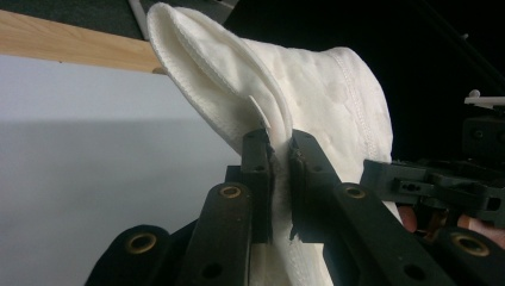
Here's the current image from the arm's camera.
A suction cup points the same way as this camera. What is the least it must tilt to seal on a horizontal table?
55 deg
